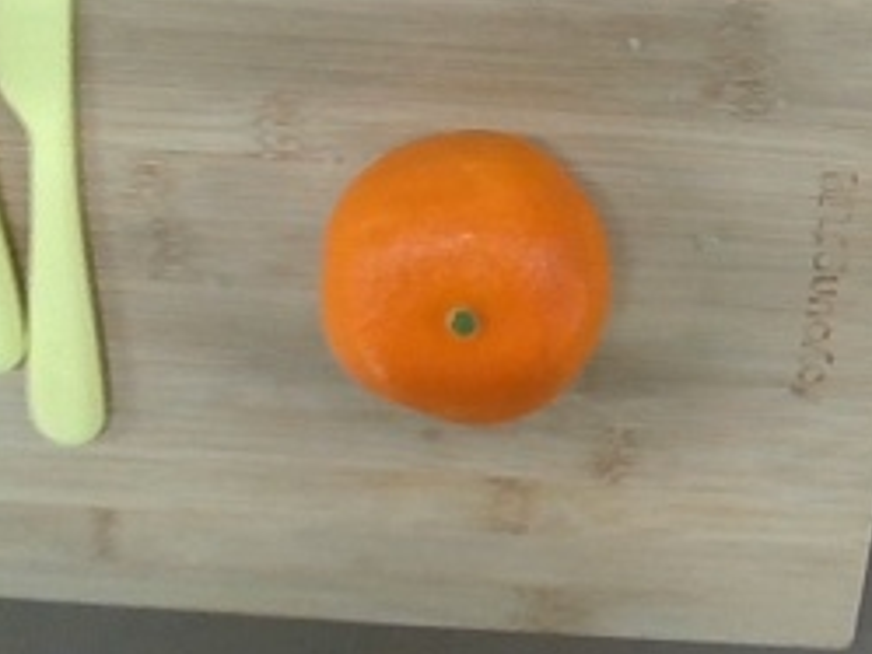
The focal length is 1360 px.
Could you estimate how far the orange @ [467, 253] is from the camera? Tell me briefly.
About 31.9cm.

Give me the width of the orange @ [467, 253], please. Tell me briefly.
7.1cm or so.

